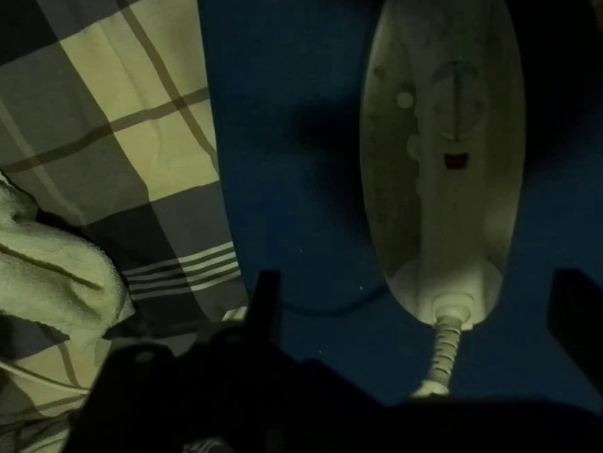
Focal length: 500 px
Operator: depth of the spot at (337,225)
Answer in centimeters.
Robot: ~42.4 cm
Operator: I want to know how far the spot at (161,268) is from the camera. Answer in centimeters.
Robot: ~51.2 cm
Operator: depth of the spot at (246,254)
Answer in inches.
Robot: ~18.0 in
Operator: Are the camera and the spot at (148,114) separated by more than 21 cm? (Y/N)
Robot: Y
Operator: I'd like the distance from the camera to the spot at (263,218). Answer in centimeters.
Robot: ~43.6 cm
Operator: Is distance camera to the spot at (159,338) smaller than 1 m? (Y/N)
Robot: Y
